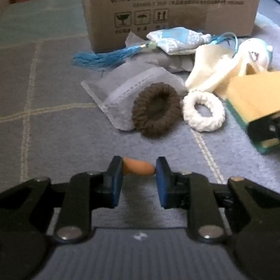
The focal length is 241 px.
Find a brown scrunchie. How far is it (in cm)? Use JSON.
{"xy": [156, 109], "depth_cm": 20.5}
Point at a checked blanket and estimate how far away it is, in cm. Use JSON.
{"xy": [14, 88], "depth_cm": 24.1}
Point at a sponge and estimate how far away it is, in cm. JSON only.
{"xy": [269, 91], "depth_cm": 20.2}
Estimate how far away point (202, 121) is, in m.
0.202
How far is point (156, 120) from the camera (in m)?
0.199
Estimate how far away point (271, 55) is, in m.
0.256
